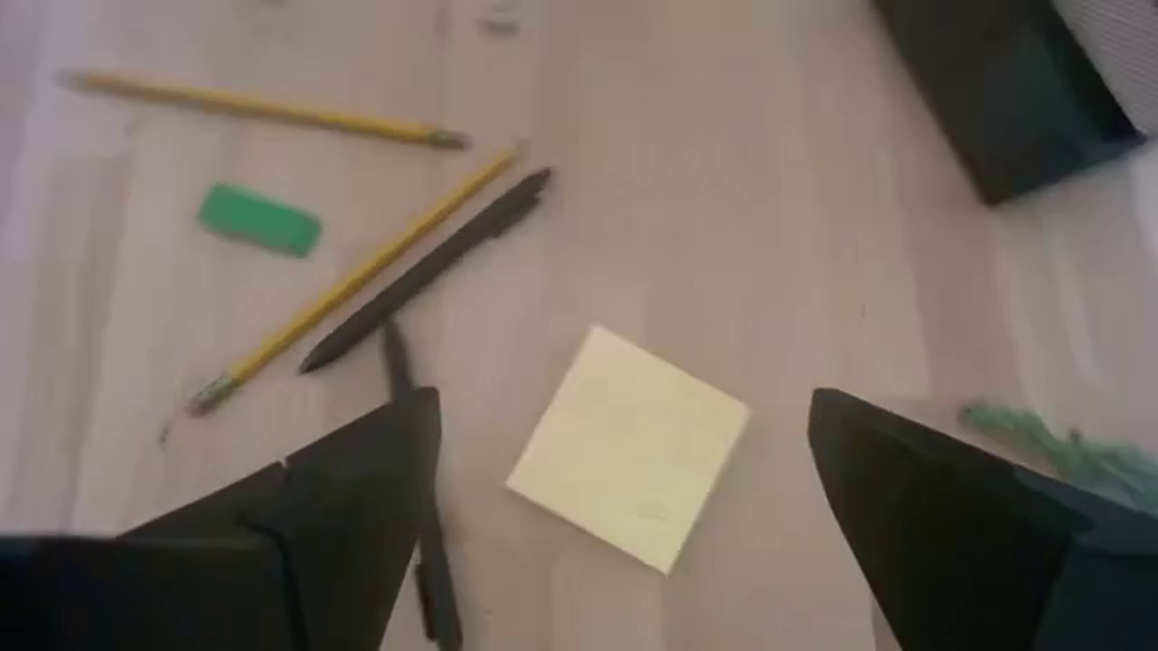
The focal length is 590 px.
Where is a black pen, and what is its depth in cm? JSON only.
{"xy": [509, 208], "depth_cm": 27.5}
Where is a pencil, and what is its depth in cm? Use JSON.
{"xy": [214, 391], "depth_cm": 24.2}
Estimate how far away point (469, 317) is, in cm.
26.7
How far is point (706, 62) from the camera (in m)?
0.314
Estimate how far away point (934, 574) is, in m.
0.077
